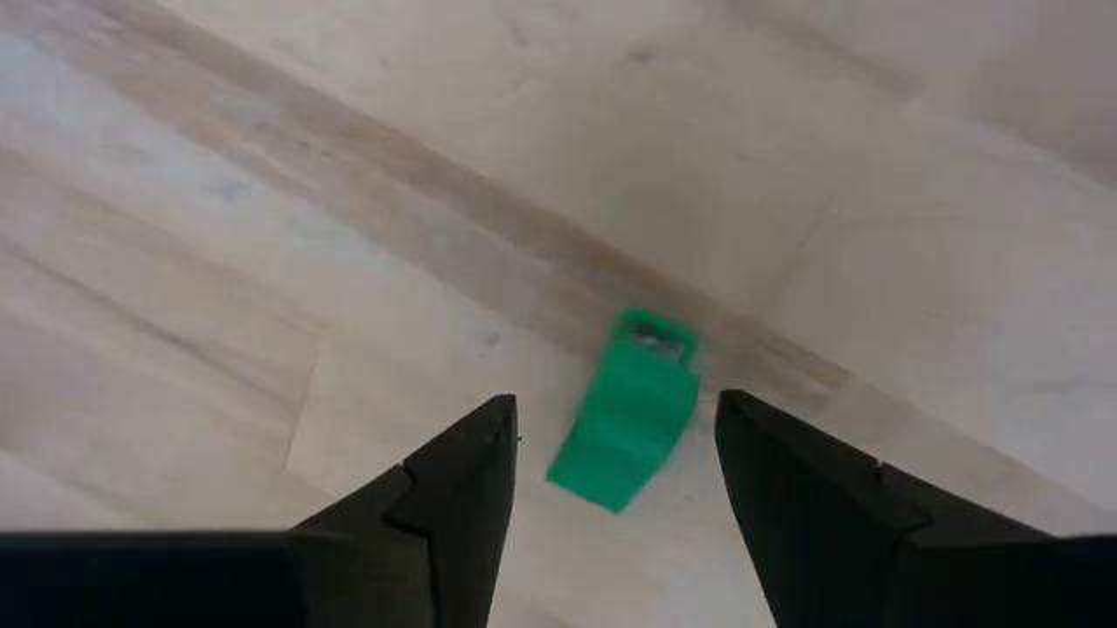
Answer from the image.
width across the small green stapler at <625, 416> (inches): 0.7
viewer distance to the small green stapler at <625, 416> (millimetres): 94
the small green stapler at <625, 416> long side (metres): 0.039
